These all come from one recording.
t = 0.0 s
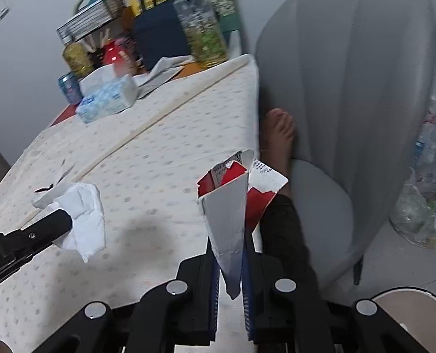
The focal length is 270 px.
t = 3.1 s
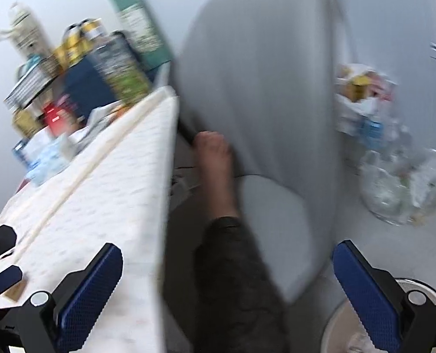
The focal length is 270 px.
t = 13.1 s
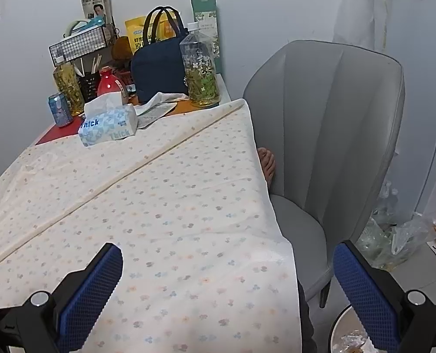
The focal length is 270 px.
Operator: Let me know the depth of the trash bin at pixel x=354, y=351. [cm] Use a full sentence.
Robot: The distance between the lens and the trash bin at pixel x=354, y=351 is 57.3 cm.
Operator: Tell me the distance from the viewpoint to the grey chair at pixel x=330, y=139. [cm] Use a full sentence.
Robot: The estimated depth of the grey chair at pixel x=330, y=139 from the camera is 60.4 cm.
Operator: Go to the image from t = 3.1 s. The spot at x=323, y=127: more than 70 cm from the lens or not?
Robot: No
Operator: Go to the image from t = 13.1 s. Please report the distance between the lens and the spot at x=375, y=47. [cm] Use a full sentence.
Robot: The range from the camera to the spot at x=375, y=47 is 93.4 cm.
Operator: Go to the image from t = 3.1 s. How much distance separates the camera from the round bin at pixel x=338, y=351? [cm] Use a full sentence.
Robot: The estimated depth of the round bin at pixel x=338, y=351 from the camera is 42.0 cm.
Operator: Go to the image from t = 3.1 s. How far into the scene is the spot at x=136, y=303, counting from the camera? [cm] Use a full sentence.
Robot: The spot at x=136, y=303 lies at roughly 21.3 cm from the camera.
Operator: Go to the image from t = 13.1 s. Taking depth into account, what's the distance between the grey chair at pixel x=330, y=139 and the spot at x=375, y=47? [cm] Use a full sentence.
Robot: Measured in 3D, the distance from the grey chair at pixel x=330, y=139 to the spot at x=375, y=47 is 72.5 cm.
